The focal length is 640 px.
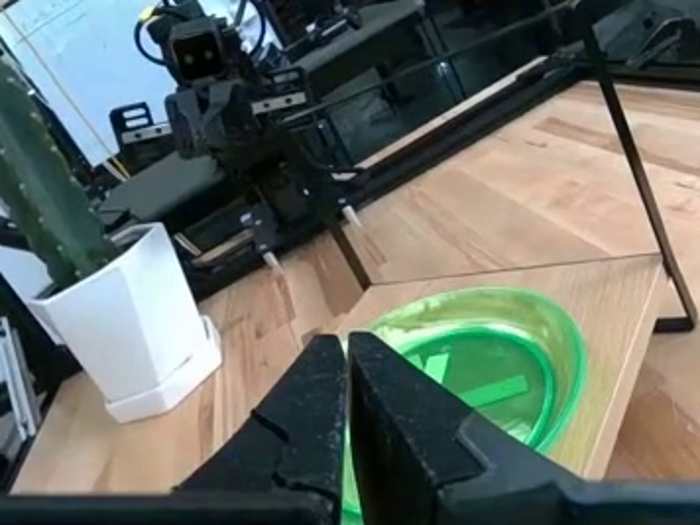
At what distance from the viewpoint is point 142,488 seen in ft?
1.538

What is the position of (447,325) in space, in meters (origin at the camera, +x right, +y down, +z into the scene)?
(0.052, 0.035, 0.360)

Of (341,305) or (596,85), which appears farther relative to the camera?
(596,85)

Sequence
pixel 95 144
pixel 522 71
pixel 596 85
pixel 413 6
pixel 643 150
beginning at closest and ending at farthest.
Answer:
pixel 643 150 < pixel 596 85 < pixel 522 71 < pixel 413 6 < pixel 95 144

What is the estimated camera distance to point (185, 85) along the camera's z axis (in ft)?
1.876

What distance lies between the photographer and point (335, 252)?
0.683m

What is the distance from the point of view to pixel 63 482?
0.538 meters

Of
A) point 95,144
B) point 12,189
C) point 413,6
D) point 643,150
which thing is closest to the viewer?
point 12,189

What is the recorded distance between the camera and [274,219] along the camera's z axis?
0.777 m

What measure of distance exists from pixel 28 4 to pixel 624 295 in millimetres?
3330

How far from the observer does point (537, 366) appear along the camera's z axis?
307 mm

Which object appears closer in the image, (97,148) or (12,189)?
(12,189)

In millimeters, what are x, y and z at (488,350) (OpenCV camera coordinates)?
(69, 45, 333)

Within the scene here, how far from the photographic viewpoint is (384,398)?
8.0 centimetres

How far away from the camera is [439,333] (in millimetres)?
360

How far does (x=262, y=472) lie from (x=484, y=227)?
527 mm

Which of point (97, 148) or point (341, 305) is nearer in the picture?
point (341, 305)

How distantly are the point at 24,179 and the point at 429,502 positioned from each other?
52.2 cm

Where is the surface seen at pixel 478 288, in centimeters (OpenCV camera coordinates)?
(7.0, 1.4, 36.3)

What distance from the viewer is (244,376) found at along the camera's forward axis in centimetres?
54.6

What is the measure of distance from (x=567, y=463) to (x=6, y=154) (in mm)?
456

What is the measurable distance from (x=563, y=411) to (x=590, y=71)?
584 millimetres

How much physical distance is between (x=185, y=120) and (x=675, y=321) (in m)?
0.384
